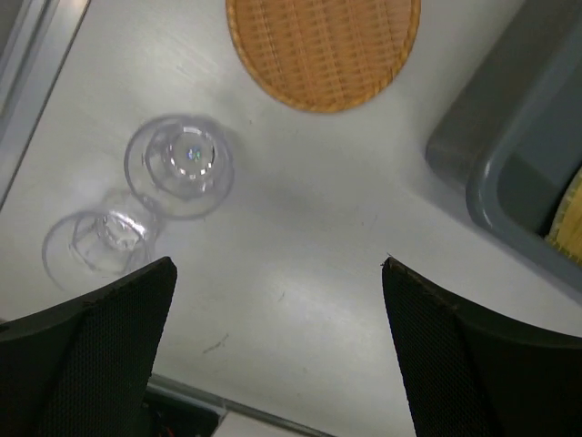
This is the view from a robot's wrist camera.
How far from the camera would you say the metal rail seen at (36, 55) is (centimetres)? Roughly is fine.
32

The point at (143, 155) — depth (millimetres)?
352

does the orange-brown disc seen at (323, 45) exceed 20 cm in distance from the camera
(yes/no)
Yes.

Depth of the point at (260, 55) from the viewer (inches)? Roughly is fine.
13

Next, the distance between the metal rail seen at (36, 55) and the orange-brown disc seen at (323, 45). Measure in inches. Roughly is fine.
10

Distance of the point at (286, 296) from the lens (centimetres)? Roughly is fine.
43

